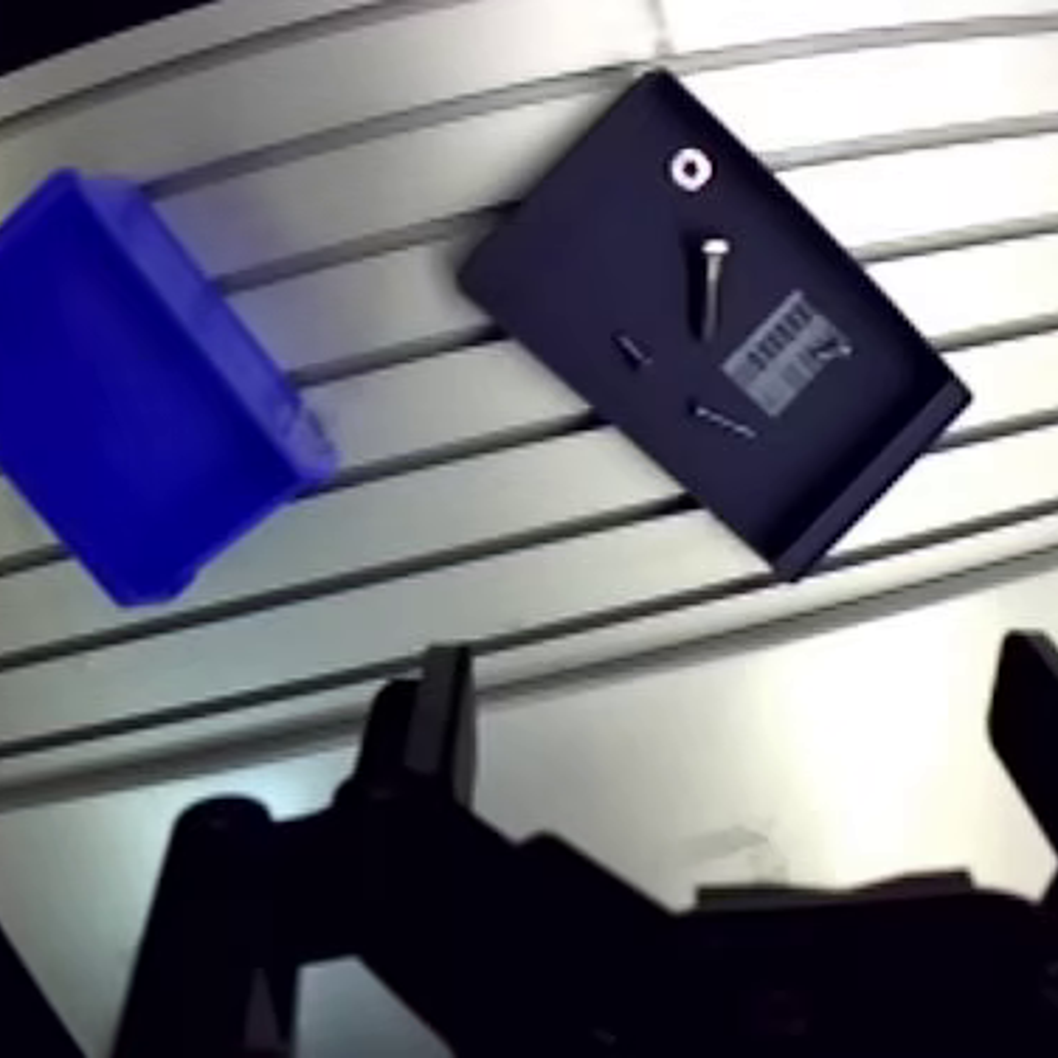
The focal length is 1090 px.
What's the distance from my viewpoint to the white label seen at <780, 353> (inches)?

It's roughly 18.9 in from the lens.

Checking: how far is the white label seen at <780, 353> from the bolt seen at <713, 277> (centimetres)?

It comes to 5.2 cm.

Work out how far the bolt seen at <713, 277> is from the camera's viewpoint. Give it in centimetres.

45.2 cm, roughly.

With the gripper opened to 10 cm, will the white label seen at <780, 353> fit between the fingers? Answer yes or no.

Yes.

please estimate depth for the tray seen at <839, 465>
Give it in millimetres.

It's 501 mm away.

